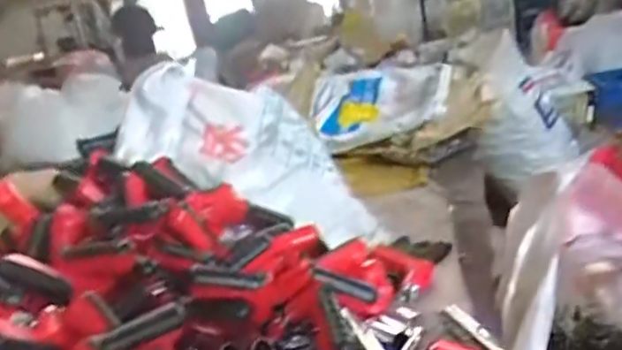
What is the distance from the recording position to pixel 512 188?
212.8 cm

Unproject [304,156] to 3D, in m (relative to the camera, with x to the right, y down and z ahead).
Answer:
(-0.013, -0.034, 1.144)

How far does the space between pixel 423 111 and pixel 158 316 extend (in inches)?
43.46

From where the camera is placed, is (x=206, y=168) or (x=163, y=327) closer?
(x=163, y=327)

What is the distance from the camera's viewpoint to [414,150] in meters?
1.68

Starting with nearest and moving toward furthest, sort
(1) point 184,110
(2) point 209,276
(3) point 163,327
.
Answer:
1. (3) point 163,327
2. (2) point 209,276
3. (1) point 184,110

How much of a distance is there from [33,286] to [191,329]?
20.2 centimetres

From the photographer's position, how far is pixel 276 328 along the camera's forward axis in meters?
0.78

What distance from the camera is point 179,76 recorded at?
1.33m

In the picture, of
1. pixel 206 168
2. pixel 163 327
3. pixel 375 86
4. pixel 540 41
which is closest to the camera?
pixel 163 327

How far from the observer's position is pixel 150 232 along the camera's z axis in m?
0.91

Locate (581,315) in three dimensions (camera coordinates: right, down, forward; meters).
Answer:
(0.447, 0.233, 0.993)

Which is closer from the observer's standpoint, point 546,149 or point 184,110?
point 184,110

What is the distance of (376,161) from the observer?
5.727ft

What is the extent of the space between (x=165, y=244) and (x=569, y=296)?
611 millimetres

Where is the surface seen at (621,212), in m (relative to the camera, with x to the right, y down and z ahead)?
(0.432, 0.052, 0.837)

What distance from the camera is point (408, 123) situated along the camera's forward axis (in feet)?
5.29

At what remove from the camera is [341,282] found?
809 millimetres

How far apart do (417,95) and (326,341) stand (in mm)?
1257

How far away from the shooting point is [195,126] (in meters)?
1.26

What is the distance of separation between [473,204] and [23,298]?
2.769 feet

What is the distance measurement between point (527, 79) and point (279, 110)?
113.1 centimetres

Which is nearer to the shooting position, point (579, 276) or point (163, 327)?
point (163, 327)
